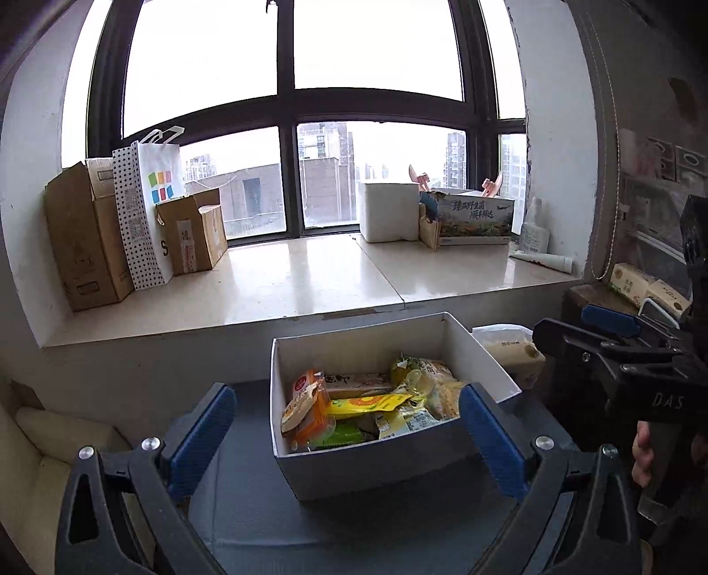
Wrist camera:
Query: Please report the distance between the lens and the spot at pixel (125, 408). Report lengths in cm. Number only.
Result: 45.7
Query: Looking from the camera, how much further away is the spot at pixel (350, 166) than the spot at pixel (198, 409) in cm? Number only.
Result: 78.6
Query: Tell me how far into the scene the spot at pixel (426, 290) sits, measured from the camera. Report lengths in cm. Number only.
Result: 50.2
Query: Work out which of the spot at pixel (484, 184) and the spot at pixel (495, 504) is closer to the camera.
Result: spot at pixel (495, 504)
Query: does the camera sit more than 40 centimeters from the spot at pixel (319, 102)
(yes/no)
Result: Yes.
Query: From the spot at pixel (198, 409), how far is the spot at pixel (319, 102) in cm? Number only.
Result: 94.7
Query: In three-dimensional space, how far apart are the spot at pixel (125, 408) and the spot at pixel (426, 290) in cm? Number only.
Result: 74.3
